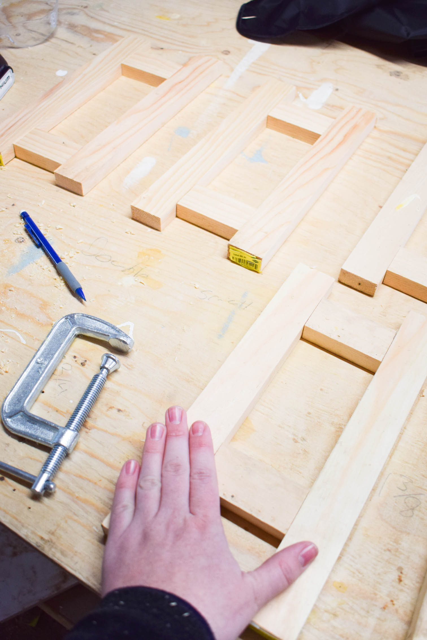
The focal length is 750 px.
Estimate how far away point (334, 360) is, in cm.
76.2
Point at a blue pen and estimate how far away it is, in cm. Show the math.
Location: (52, 255)
Endpoints: (20, 212), (85, 299)
Span in pixels = √((85 − 20)² + (299 − 212)²) = 109 px
Physical span ≈ 12.0 cm
Depth = focal length × physical span ÷ span in pixels = 750 × 12.0 ÷ 109 = 82.6 cm
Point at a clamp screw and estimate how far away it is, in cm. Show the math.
Location: (75, 425)
Endpoints: (35, 494), (112, 354)
Span in pixels = √((112 − 35)² + (494 − 354)²) = 160 px
Physical span ≈ 14.6 cm
Depth = focal length × physical span ÷ span in pixels = 750 × 14.6 ÷ 160 = 68.4 cm
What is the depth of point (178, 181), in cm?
88.8
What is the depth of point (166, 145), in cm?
96.4
